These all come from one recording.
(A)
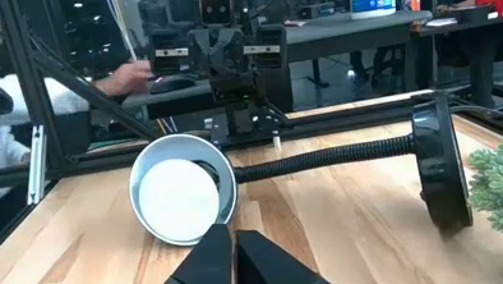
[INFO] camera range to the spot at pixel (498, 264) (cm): 37.2
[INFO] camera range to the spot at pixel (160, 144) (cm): 46.0
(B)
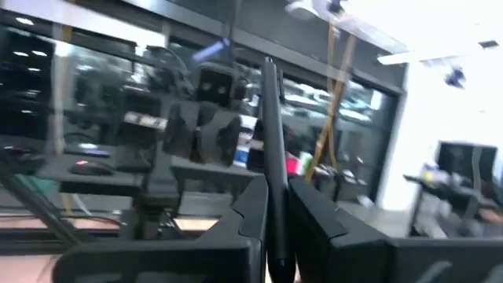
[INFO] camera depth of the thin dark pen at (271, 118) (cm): 12.8
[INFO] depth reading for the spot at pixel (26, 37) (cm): 274.5
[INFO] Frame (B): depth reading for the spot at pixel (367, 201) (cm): 479.9
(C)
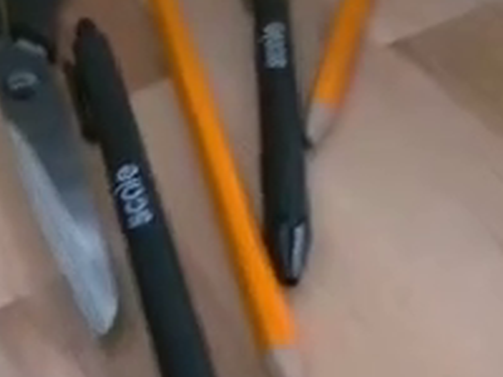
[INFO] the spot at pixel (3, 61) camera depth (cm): 21.0
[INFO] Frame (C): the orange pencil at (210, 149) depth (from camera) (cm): 18.6
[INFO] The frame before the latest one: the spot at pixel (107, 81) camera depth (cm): 311.6
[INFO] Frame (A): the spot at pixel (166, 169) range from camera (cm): 45.7
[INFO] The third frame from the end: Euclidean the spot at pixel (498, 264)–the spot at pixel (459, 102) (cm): 46.1
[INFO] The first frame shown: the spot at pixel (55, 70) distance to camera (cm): 68.7
